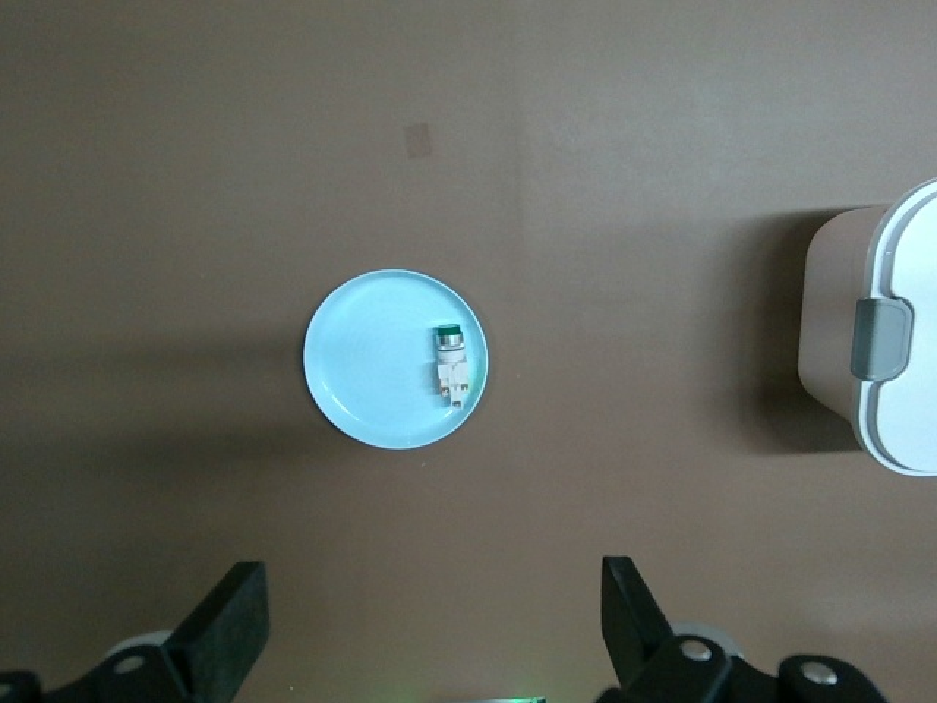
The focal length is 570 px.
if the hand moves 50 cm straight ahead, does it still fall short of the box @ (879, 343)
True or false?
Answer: False
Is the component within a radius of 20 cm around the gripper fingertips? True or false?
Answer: False
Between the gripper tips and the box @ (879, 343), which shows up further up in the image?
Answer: The box @ (879, 343)
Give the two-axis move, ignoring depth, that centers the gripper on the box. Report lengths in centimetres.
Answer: right 32.4, up 4.9
